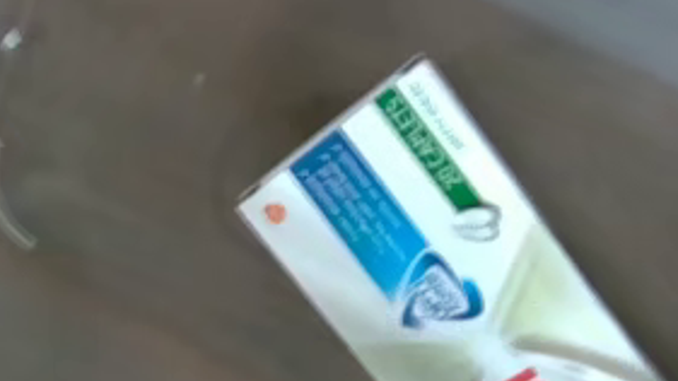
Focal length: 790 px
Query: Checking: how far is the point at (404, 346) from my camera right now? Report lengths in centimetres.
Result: about 18.1 centimetres
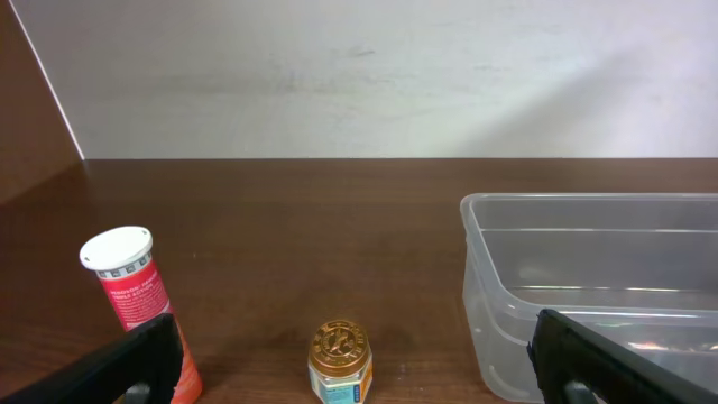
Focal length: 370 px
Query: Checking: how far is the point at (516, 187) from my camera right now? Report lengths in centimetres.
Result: about 53.4 centimetres
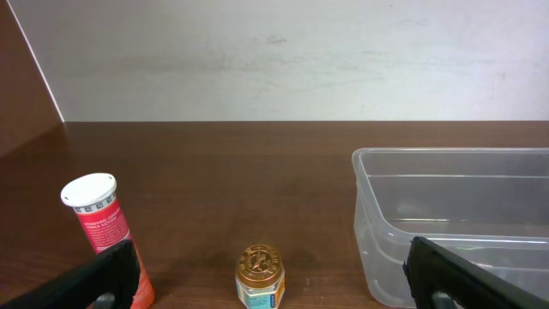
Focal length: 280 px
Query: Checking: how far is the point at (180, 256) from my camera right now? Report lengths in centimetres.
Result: about 31.4 centimetres
